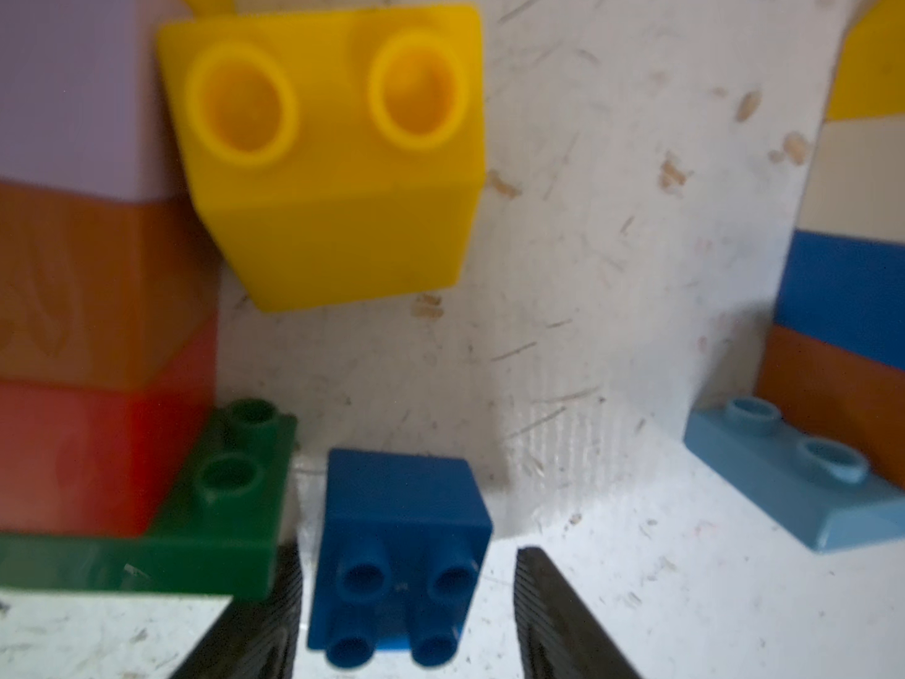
### Cropping slivers off the image's lower edge, which object is lost sooner, the small blue lego brick at pixel (803, 475) or the yellow brick at pixel (330, 109)?
The small blue lego brick.

### If you average the pixel positions of the small blue lego brick at pixel (803, 475) and the yellow brick at pixel (330, 109), is the result to the right or left of the yellow brick at pixel (330, 109)?
Right.

### If a robot told to pick up whichever of the yellow brick at pixel (330, 109) or the small blue lego brick at pixel (803, 475) is on the right grabbed the wrong one, which did it grab?
The yellow brick.

